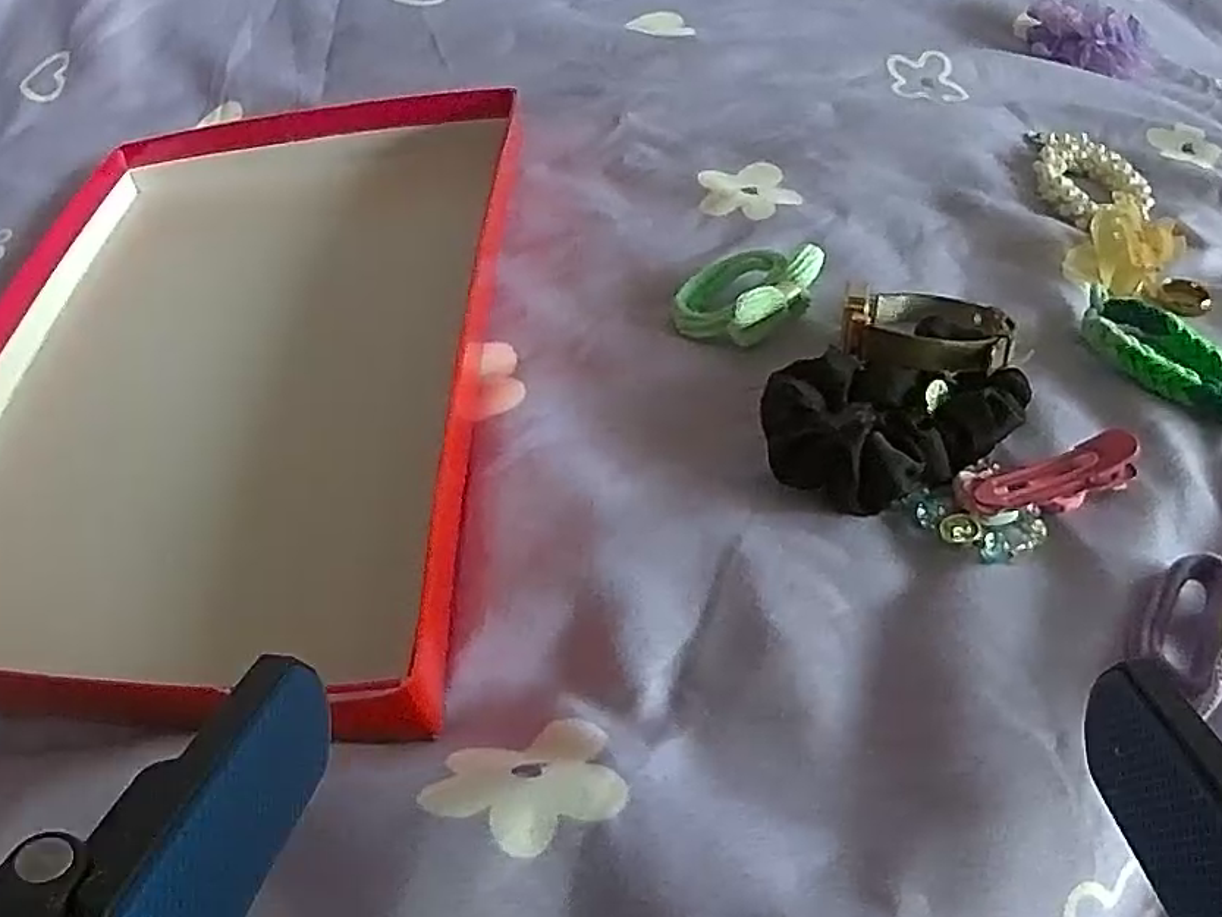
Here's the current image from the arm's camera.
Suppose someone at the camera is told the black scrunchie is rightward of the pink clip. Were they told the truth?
no
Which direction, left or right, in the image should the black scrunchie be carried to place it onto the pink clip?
right
